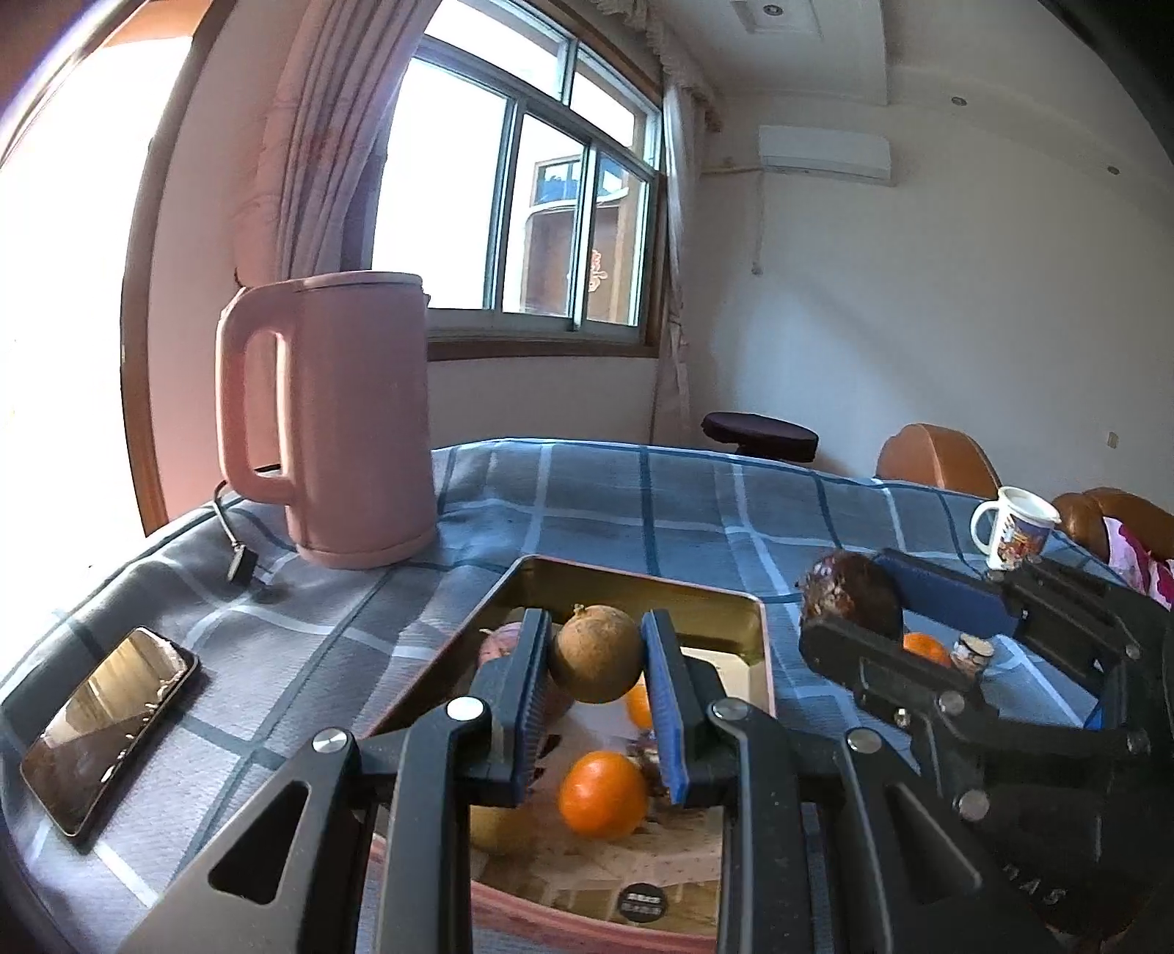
The real width of the brown round fruit @ <596, 654> is roughly 2 cm.
In the real scene, the pink kettle @ <352, 485> and the brown round fruit @ <596, 654> are separated by 28 cm, point to point.
Out of the pink kettle @ <352, 485> and the brown round fruit @ <596, 654>, the one further from the camera is the pink kettle.
